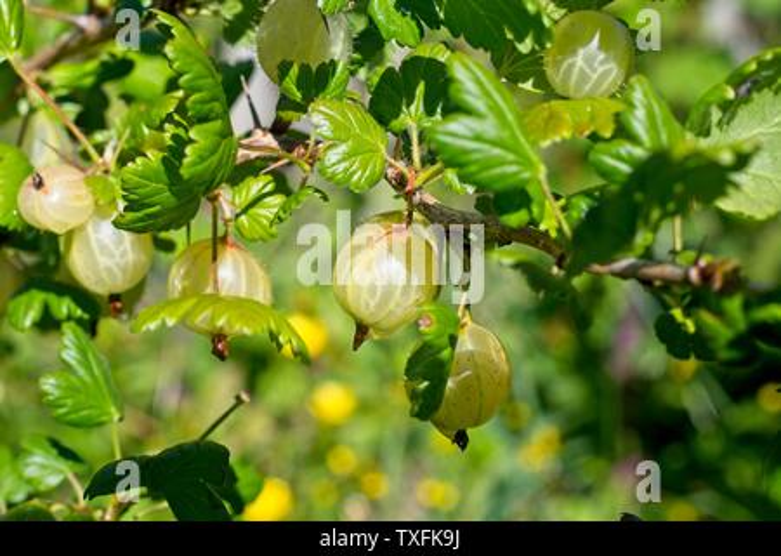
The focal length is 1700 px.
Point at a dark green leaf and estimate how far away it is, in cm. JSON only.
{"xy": [82, 384], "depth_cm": 33.0}
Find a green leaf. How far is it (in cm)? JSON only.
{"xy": [200, 110], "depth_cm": 26.5}
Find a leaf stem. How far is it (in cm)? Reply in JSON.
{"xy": [56, 110], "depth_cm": 31.5}
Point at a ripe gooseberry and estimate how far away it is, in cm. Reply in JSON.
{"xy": [386, 273], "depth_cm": 27.9}
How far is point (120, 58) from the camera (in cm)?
36.2
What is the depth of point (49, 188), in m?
0.302
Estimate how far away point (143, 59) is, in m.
0.369
